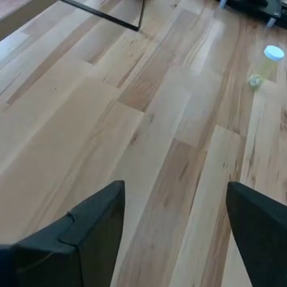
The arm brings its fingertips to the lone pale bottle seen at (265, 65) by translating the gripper 14.1 cm right, 4.0 cm up and 29.1 cm forward.
